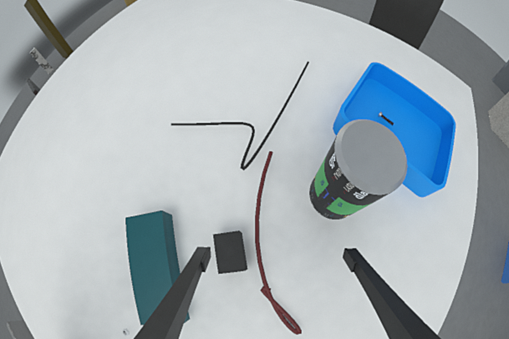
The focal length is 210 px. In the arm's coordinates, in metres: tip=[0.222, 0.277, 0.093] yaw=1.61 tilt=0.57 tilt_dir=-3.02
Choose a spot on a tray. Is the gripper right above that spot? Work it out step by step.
Tray: pixel (410, 124)
Where the gripper would land: (274, 253)
Offset right in the picture ≈ 0.235 m
Offset up in the picture ≈ 0.192 m
Picture right, in the arm's axes = (cos(yaw), sin(yaw)) = (cos(1.61), sin(1.61)) = (-0.039, 0.999)
Picture up, in the arm's axes = (-sin(yaw), cos(yaw)) = (-0.999, -0.039)
Move = offset right × picture right + offset up × picture up = 0.235 × (-0.039, 0.999) + 0.192 × (-0.999, -0.039) = (-0.201, 0.227) m
Target = tip + move = (0.222, 0.277) + (-0.201, 0.227) = (0.021, 0.504) m
Length of the move = √((-0.201)² + 0.227²) = 0.303 m
Lined up (within 0.02 m)? 0.303 ≥ 0.02, so no
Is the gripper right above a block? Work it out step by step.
Block: pixel (230, 252)
Where the gripper would land: (274, 253)
Offset right in the picture ≈ -0.048 m
Offset up in the picture ≈ 0.000 m
Picture right, in the arm's axes = (cos(yaw), sin(yaw)) = (cos(1.61), sin(1.61)) = (-0.039, 0.999)
Picture up, in the arm's axes = (-sin(yaw), cos(yaw)) = (-0.999, -0.039)
Move = offset right × picture right + offset up × picture up = -0.048 × (-0.039, 0.999) + 0.000 × (-0.999, -0.039) = (0.002, -0.048) m
Target = tip + move = (0.222, 0.277) + (0.002, -0.048) = (0.224, 0.229) m
Length of the move = √(0.002² + (-0.048)²) = 0.048 m
Lined up (within 0.02 m)? 0.048 ≥ 0.02, so no
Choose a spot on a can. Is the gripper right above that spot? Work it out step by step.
Can: pixel (358, 169)
Where the gripper would land: (274, 253)
Offset right in the picture ≈ 0.057 m
Offset up in the picture ≈ 0.057 m
Picture right, in the arm's axes = (cos(yaw), sin(yaw)) = (cos(1.61), sin(1.61)) = (-0.039, 0.999)
Picture up, in the arm's axes = (-sin(yaw), cos(yaw)) = (-0.999, -0.039)
Move = offset right × picture right + offset up × picture up = 0.057 × (-0.039, 0.999) + 0.057 × (-0.999, -0.039) = (-0.059, 0.055) m
Target = tip + move = (0.222, 0.277) + (-0.059, 0.055) = (0.163, 0.332) m
Length of the move = √((-0.059)² + 0.055²) = 0.081 m
Lined up (within 0.02 m)? 0.081 ≥ 0.02, so no
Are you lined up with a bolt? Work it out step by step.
Bolt: pixel (384, 118)
Where the gripper would land: (274, 253)
Offset right in the picture ≈ 0.177 m
Offset up in the picture ≈ 0.193 m
Picture right, in the arm's axes = (cos(yaw), sin(yaw)) = (cos(1.61), sin(1.61)) = (-0.039, 0.999)
Picture up, in the arm's axes = (-sin(yaw), cos(yaw)) = (-0.999, -0.039)
Move = offset right × picture right + offset up × picture up = 0.177 × (-0.039, 0.999) + 0.193 × (-0.999, -0.039) = (-0.200, 0.169) m
Target = tip + move = (0.222, 0.277) + (-0.200, 0.169) = (0.022, 0.446) m
Length of the move = √((-0.200)² + 0.169²) = 0.262 m
Lined up (within 0.02 m)? 0.262 ≥ 0.02, so no
